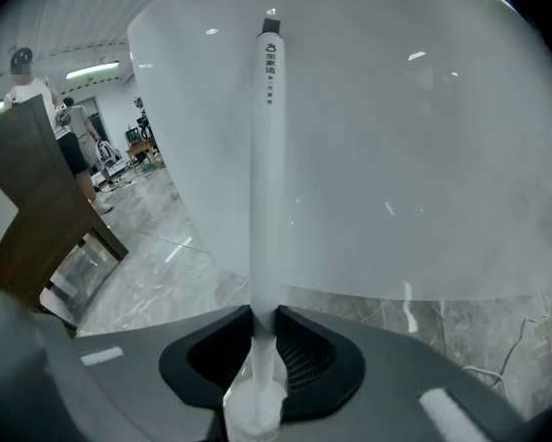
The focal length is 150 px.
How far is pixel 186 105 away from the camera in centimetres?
14.3

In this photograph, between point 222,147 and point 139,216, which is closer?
point 222,147

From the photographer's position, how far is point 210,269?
40.7 centimetres

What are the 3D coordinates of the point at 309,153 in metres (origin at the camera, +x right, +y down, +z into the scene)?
(0.037, -0.072, 0.154)

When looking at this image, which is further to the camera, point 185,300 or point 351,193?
point 185,300

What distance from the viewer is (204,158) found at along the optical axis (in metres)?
0.19

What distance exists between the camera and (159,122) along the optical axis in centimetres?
16.4

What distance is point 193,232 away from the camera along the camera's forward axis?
0.55 metres

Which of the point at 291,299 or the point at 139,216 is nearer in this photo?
the point at 291,299

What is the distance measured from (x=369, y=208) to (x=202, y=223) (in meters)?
0.29

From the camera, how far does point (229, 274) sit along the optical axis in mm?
390

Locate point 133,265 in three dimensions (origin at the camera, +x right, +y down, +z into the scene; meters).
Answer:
(-0.554, 0.167, 0.425)

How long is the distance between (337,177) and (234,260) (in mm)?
287

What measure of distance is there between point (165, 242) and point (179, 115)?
53.6 centimetres

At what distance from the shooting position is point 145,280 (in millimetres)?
374

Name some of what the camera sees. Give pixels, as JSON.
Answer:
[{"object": "long white handle", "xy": [268, 170]}, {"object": "wooden panel", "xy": [37, 232]}, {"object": "white bathtub wall", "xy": [424, 150]}]

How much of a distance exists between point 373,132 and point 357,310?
1.122ft

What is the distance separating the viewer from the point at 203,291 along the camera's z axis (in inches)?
13.80
